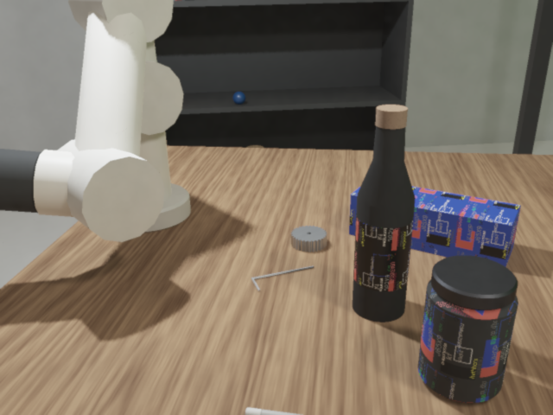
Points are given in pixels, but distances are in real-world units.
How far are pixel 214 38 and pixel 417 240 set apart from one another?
1.269 meters

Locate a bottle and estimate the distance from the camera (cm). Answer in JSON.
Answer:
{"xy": [384, 223], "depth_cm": 52.6}

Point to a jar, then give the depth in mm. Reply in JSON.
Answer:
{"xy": [467, 328], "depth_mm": 427}

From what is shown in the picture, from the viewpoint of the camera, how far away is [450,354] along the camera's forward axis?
444mm

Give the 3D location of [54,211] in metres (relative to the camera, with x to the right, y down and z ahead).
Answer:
(-0.256, 0.004, 0.602)

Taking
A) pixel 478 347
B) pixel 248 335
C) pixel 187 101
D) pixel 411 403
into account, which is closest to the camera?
pixel 478 347

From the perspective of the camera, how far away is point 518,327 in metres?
0.561

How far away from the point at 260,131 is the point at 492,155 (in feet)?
3.161

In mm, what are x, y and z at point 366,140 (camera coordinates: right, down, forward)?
(337, -250, 1946)

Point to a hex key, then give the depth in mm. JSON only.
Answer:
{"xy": [277, 273], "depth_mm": 669}

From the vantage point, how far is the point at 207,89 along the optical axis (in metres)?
1.816

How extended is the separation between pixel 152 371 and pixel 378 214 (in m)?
0.271

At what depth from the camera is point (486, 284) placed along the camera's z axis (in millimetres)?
432

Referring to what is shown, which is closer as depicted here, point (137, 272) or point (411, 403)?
point (411, 403)

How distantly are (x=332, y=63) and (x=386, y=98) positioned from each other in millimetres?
265

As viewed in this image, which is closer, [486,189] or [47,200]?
[47,200]

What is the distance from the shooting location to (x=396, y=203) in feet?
1.701

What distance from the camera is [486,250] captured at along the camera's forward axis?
67.0 cm

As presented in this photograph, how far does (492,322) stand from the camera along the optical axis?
0.422m

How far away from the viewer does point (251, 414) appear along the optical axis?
0.448 meters

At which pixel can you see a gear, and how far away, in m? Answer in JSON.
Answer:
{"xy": [308, 239], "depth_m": 0.724}
